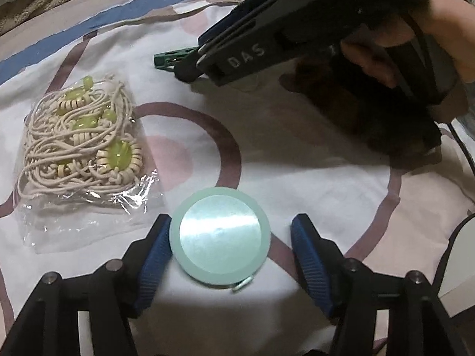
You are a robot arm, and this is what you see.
- Find the true width of the mint disc seen at column 219, row 235. Answer in inches. Return JSON.
- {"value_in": 1.9}
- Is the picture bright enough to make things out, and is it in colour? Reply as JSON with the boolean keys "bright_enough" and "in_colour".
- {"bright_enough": true, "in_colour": true}
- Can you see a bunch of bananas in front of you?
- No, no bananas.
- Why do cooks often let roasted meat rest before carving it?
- Resting helps the meat keep more of its juices when it is cut.
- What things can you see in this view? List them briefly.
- Pale green round object, clear plastic bag with beaded cord, patterned cloth, black gripper parts, part of a hand
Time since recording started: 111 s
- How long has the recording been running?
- 111 s
